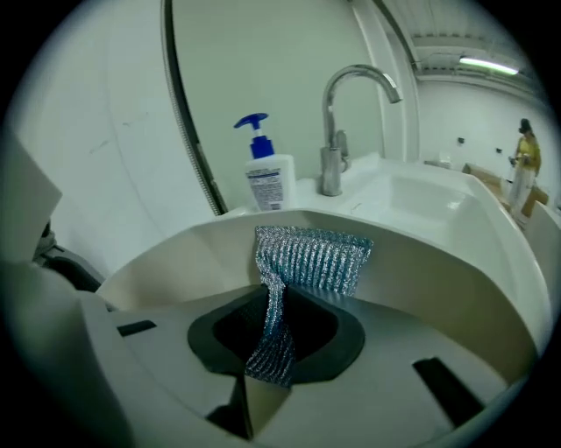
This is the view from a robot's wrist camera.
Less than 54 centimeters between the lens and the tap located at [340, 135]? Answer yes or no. yes
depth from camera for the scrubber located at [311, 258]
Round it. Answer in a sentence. The picture puts the scrubber located at [311, 258] at a depth of 10 centimeters.
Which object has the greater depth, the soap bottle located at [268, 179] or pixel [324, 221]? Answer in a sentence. Ranking the soap bottle located at [268, 179] and pixel [324, 221] by depth, the farther comes out as the soap bottle located at [268, 179].
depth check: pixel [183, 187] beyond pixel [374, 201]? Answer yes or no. no
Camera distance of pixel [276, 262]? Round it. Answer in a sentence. Relative to the camera, pixel [276, 262] sits at a depth of 11 centimeters.
